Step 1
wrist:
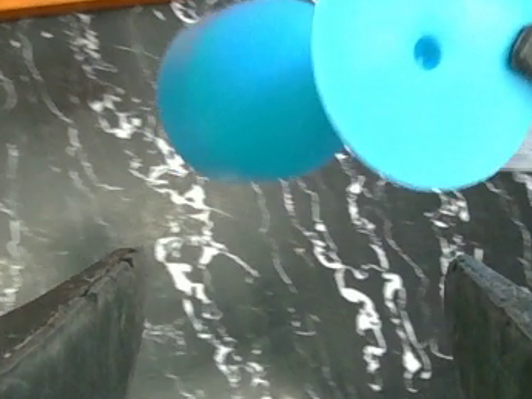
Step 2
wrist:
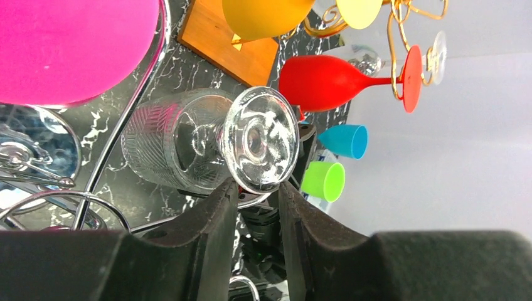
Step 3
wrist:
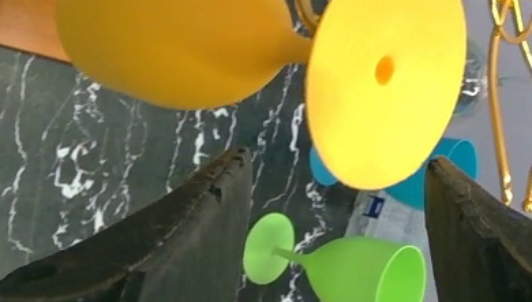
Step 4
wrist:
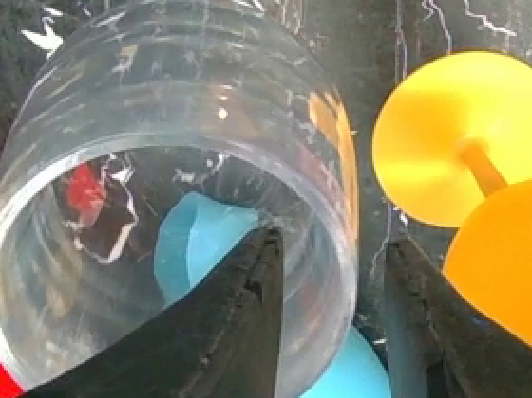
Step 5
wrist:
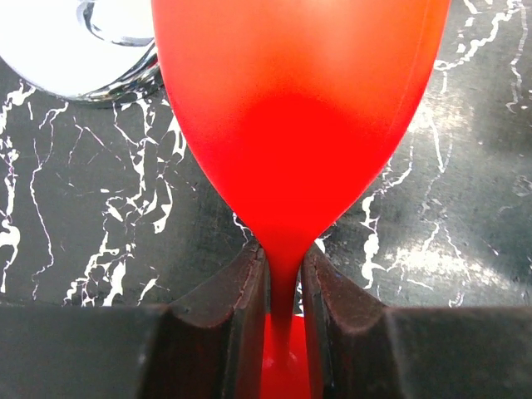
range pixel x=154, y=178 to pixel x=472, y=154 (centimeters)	20
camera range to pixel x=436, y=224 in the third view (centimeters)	12
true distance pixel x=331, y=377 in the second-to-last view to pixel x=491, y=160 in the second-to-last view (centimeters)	10
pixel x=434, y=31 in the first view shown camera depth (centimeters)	18
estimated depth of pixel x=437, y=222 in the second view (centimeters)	71
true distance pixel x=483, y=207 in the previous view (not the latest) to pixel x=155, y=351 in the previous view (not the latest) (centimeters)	15
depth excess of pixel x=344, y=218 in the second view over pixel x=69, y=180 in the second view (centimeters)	51
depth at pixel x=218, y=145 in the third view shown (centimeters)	57
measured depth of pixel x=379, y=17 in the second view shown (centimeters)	69
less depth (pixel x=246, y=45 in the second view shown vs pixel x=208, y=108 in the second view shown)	pixel x=208, y=108 in the second view shown
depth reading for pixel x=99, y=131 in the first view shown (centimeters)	57
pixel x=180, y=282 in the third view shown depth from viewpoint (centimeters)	9
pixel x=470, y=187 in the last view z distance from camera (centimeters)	20
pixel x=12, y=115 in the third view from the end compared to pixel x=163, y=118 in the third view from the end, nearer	pixel x=12, y=115 in the third view from the end
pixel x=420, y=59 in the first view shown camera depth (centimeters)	18
